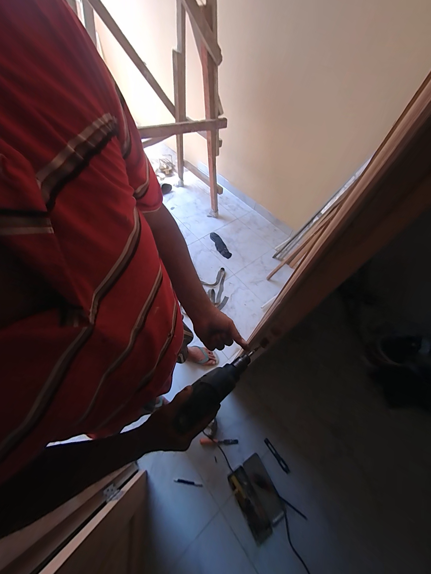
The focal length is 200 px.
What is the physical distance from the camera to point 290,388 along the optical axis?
1.307 meters

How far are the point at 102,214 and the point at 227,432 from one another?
1.329 meters

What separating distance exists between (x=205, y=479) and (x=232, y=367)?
100.3 centimetres

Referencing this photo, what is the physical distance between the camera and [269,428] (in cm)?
118.1

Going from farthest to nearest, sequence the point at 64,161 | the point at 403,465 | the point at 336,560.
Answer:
the point at 403,465, the point at 336,560, the point at 64,161

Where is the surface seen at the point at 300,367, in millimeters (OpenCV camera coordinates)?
(575, 546, 1361)

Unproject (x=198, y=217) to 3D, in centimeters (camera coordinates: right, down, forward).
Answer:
(-17.7, -71.6, 207.6)

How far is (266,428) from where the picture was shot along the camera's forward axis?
118.1cm

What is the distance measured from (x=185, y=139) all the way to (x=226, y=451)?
256.4 centimetres

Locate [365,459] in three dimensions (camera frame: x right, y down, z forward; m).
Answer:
(0.800, 0.917, 1.076)

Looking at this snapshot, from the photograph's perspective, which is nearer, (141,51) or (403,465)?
(403,465)

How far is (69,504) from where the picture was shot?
0.538m

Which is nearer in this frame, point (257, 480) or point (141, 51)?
point (257, 480)

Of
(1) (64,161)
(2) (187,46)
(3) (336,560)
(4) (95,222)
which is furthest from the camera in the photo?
(2) (187,46)

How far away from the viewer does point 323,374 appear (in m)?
1.328

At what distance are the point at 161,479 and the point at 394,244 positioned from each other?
1.553 metres

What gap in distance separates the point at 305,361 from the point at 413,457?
65.4 cm

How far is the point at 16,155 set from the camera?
0.129 m

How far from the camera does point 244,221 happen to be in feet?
6.770

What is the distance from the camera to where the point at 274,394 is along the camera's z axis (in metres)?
1.294

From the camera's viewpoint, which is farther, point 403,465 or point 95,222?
point 403,465

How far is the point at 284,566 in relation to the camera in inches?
36.02

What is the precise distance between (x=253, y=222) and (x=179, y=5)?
1454 millimetres
